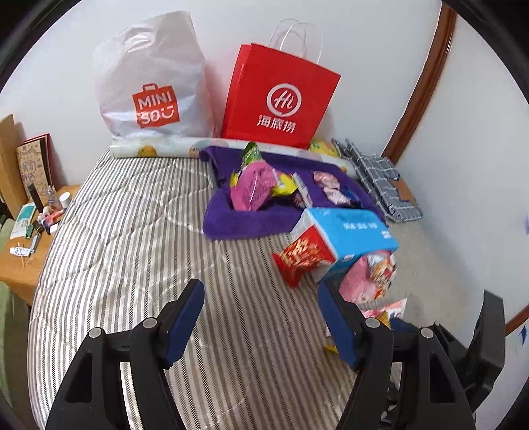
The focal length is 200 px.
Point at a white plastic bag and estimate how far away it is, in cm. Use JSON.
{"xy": [151, 90], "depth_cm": 27.4}
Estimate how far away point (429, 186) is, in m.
0.560
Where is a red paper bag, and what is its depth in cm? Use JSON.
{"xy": [280, 94], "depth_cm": 38.9}
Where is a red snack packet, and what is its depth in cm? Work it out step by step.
Pixel: (307, 251)
Edge pixels: (280, 272), (324, 242)
Size in pixels = √((324 − 280)² + (272 − 242)²) = 53 px
Actual size ≈ 6.6 cm
Depth = focal length × actual size ÷ size in pixels = 200 × 6.6 ÷ 53 = 24.9 cm
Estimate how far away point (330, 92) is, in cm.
39.1
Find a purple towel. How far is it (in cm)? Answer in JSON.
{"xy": [278, 215], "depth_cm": 26.8}
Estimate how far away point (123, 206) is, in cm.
25.1
